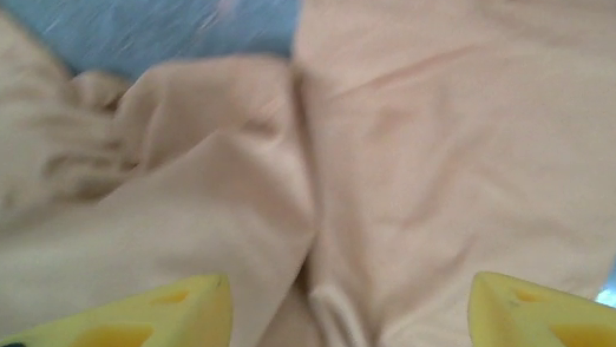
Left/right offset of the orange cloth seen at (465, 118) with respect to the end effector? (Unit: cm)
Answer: Around 4.5 centimeters right.
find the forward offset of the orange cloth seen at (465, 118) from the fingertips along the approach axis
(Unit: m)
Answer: I'd say 0.092 meters.
